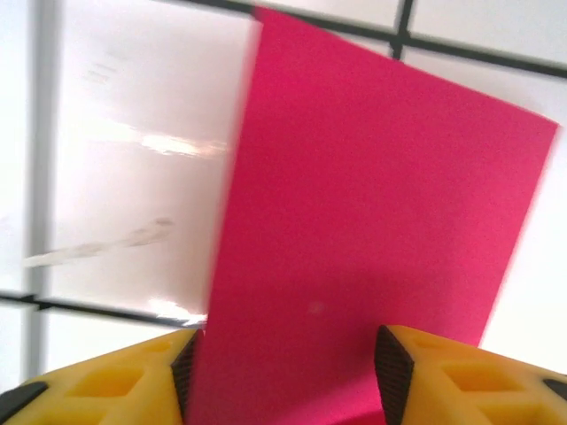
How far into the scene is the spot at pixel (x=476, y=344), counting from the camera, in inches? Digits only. 4.7
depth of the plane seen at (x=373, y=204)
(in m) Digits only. 0.102
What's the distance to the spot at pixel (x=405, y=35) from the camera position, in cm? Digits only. 10.1
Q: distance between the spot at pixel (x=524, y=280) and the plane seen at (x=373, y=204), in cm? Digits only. 6.4
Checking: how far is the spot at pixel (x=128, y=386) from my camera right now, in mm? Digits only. 72
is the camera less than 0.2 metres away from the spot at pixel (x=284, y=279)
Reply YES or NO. YES.
